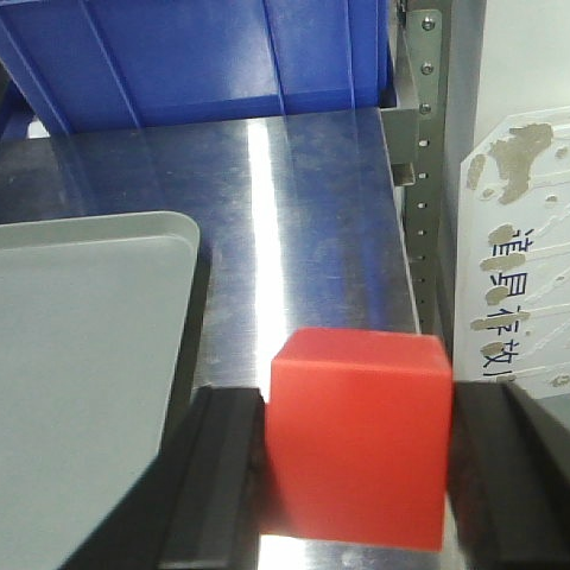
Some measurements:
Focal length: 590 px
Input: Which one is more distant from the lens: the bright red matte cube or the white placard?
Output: white placard
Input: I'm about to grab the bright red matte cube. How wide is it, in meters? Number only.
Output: 0.031
